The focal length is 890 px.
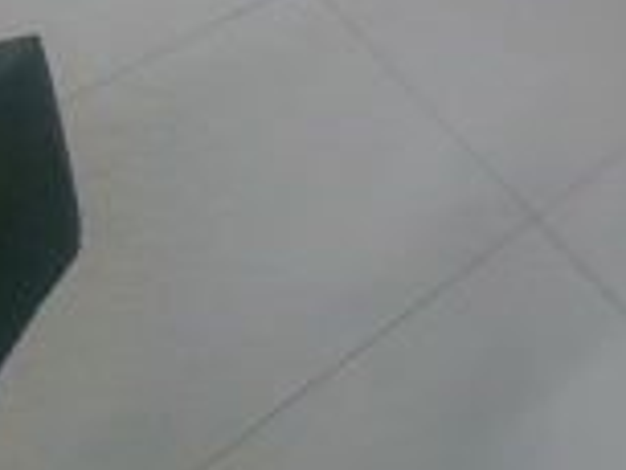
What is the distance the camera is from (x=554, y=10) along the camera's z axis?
0.774 feet

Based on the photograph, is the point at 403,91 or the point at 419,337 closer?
the point at 419,337

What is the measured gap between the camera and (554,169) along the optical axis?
213mm

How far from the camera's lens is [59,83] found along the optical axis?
22.7 centimetres

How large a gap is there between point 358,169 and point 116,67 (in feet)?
0.218

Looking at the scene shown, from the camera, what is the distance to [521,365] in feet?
0.626

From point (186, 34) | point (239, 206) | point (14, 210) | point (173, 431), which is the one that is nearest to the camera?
point (14, 210)

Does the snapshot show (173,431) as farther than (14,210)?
Yes

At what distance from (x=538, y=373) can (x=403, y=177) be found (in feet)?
0.184

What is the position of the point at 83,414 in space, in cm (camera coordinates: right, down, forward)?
(-4.4, 3.5, 18.9)

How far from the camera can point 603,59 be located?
22.8 centimetres

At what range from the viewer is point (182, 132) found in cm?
21.9

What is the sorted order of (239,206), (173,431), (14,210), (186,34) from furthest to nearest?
(186,34), (239,206), (173,431), (14,210)

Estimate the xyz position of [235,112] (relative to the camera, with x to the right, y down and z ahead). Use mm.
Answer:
(-18, -30, 222)

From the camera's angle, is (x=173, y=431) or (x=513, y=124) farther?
(x=513, y=124)

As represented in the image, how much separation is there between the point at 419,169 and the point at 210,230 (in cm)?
5.1

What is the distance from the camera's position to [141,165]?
21.5 centimetres

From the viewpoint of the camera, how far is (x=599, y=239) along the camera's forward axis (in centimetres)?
20.4

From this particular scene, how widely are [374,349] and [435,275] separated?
0.073 ft

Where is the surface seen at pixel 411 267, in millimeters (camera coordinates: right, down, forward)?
(23, 7, 202)

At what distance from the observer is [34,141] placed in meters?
0.083

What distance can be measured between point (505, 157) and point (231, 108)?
0.069 metres
